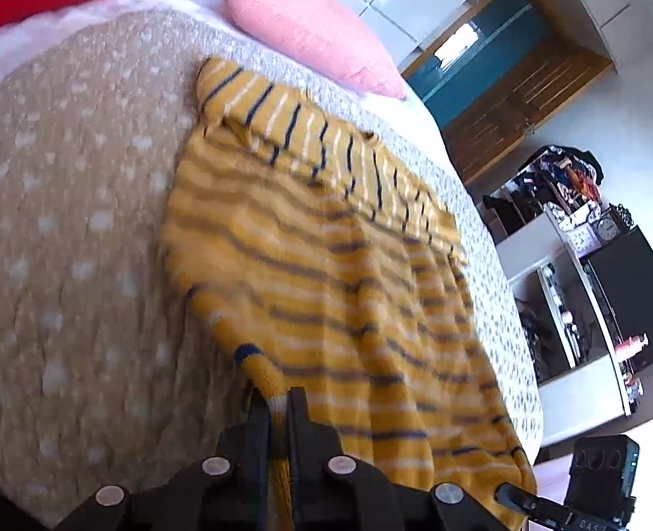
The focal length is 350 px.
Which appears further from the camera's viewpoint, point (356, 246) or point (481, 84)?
point (481, 84)

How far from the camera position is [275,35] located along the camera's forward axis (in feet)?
1.770

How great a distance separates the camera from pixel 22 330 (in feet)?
0.384

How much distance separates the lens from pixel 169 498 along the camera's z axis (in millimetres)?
54

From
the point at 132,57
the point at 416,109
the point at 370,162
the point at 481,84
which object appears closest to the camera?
the point at 132,57

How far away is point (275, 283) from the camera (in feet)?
0.749

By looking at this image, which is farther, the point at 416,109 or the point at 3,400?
the point at 416,109

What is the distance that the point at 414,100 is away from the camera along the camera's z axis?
1.214 m

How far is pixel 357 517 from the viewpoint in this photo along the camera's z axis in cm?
5.5

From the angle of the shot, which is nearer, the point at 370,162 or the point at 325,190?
the point at 325,190

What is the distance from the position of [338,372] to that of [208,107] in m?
0.264

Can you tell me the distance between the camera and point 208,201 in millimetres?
236

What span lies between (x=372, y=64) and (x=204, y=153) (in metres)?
0.498

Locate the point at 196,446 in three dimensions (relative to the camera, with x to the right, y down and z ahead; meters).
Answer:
(-0.064, 0.092, 0.149)

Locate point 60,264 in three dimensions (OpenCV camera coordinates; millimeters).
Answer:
(-144, -5, 148)

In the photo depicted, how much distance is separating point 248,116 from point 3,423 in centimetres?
32.2

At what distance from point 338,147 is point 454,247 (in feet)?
0.679

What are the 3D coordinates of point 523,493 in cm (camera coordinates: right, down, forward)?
(16.7, 17.1, 19.8)

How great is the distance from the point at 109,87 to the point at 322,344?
0.298m

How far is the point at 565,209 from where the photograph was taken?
1835mm

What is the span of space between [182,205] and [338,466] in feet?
0.664

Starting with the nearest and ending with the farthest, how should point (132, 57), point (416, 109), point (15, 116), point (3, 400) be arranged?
point (3, 400) < point (15, 116) < point (132, 57) < point (416, 109)

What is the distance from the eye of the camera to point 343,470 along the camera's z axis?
0.228ft
